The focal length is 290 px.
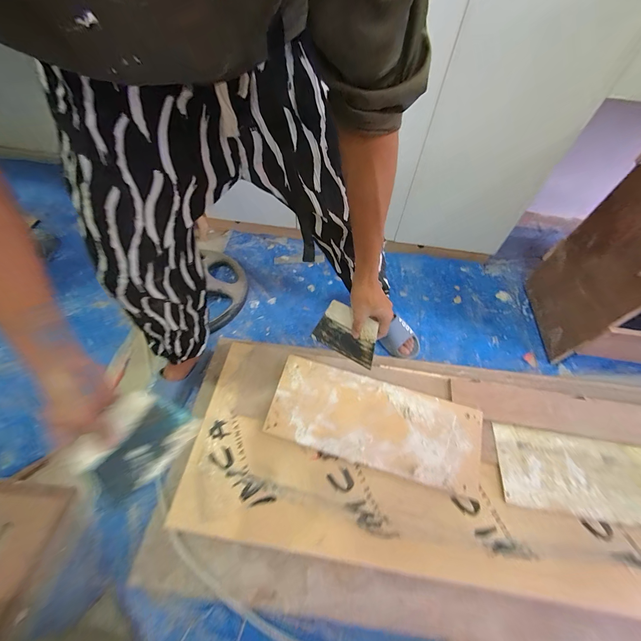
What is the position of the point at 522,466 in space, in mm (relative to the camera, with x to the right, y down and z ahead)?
(509, 370, 723)

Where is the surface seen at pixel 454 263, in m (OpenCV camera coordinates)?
(0.579, -0.246, 1.242)

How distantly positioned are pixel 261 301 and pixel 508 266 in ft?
3.506

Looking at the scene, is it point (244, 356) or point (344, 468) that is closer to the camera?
point (344, 468)

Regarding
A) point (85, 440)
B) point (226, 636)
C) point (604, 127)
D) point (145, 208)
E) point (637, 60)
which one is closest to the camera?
point (85, 440)

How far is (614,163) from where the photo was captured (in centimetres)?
101.7

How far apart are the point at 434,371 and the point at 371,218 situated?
0.630 metres

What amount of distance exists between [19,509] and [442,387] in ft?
3.433

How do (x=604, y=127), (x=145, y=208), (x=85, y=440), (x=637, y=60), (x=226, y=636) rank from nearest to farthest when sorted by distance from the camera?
(x=85, y=440)
(x=145, y=208)
(x=226, y=636)
(x=637, y=60)
(x=604, y=127)

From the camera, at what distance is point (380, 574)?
24.29 inches

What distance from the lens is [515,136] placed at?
86.5 cm

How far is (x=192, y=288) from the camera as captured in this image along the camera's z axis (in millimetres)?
675

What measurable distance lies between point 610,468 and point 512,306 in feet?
1.949

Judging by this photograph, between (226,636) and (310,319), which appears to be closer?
(226,636)

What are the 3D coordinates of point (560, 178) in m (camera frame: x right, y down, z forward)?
(1.073, -0.636, 1.281)

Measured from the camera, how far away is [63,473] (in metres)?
0.704

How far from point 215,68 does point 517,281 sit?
4.367 ft

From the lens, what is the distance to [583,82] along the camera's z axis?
720mm

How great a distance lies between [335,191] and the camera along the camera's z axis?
1.797 ft

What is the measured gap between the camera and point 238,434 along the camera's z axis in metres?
0.744

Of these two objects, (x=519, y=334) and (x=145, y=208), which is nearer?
(x=145, y=208)

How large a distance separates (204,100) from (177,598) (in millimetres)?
962

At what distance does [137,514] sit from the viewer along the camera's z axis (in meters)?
0.720
